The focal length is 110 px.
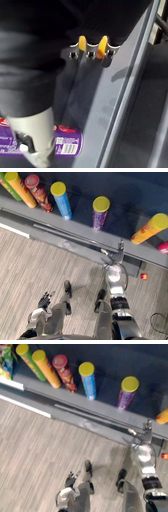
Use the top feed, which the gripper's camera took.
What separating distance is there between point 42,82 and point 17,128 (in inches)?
1.59

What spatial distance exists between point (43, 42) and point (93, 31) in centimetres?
4.1

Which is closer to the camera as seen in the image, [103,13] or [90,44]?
[103,13]

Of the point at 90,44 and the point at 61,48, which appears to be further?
the point at 90,44

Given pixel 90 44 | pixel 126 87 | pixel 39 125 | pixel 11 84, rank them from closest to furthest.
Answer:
pixel 11 84 < pixel 39 125 < pixel 90 44 < pixel 126 87

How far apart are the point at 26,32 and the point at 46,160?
0.101 meters

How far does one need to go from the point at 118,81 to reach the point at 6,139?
209 mm

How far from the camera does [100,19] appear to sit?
0.217ft

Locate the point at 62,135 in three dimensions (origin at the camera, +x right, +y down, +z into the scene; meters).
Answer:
(-0.043, 0.104, 0.206)

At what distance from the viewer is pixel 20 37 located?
40mm

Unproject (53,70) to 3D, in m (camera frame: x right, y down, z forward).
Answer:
(-0.017, -0.007, 0.057)

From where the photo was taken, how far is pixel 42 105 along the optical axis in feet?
0.214

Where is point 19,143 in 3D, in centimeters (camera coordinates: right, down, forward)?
(-4.9, 4.5, 7.5)

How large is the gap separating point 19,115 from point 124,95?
0.169m

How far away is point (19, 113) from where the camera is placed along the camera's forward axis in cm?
6.1

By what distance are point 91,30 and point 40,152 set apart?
101 mm

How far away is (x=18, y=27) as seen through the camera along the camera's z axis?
3.8cm

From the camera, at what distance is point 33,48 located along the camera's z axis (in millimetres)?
44

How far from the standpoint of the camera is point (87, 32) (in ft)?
0.244

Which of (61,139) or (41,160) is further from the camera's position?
(61,139)

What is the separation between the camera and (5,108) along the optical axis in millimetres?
58

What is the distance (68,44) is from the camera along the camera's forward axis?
0.201 ft

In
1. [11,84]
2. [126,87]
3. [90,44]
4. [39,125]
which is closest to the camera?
[11,84]
